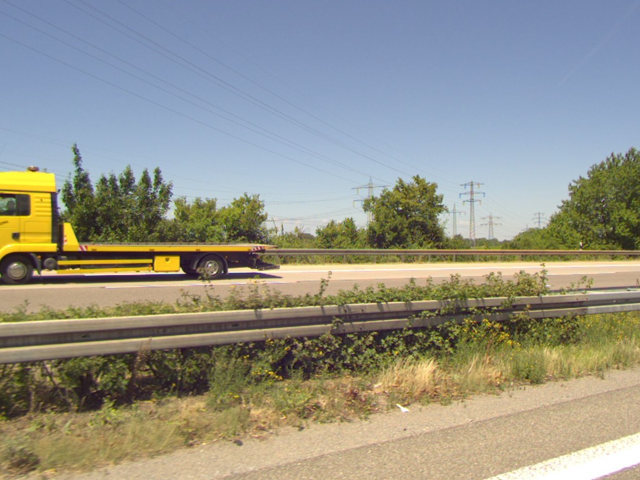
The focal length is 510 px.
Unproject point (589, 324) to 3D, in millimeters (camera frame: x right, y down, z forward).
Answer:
(3866, 1165, 7504)

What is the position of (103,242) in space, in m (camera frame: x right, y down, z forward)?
(-6.37, 0.06, 14.99)

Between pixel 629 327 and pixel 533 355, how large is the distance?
2819 millimetres

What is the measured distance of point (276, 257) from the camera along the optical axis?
62.7ft

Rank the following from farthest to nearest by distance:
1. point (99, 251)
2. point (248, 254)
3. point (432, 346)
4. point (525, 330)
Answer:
point (248, 254) → point (99, 251) → point (525, 330) → point (432, 346)

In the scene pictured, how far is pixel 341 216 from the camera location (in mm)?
35973

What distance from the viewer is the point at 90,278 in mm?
14879

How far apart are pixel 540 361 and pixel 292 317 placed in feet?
9.72

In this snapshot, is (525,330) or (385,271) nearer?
(525,330)

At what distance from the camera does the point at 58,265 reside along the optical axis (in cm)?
1438

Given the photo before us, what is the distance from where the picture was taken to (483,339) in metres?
6.26

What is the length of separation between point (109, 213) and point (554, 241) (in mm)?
36695

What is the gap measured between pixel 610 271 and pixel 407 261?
9.15 m

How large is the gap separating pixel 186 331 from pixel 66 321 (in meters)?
1.01

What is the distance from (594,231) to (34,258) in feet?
154

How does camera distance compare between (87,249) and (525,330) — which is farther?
(87,249)

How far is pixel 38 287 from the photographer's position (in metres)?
12.6

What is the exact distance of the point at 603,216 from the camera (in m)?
46.9

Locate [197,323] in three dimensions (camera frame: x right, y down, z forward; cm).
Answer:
(-114, 75, 477)

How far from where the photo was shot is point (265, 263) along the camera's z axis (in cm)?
1786

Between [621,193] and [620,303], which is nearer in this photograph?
[620,303]

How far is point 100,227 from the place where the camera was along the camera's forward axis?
15.0m

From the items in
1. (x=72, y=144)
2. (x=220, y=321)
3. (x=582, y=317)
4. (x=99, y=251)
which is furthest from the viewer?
(x=72, y=144)
